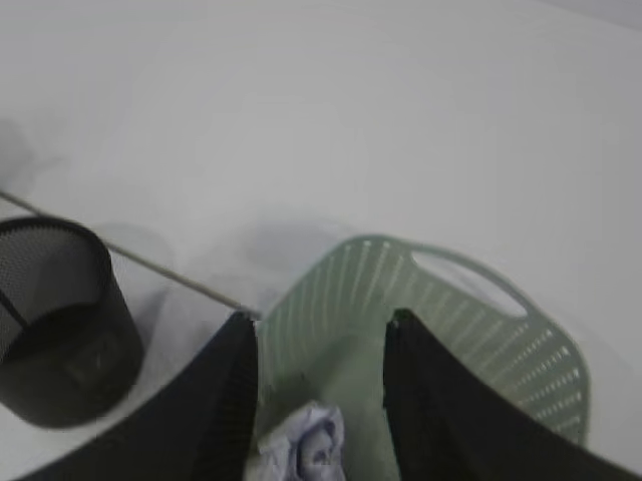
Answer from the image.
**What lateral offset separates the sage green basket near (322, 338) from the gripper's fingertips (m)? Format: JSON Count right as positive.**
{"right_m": 0.005}

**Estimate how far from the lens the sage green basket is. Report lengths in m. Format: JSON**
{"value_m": 0.323}

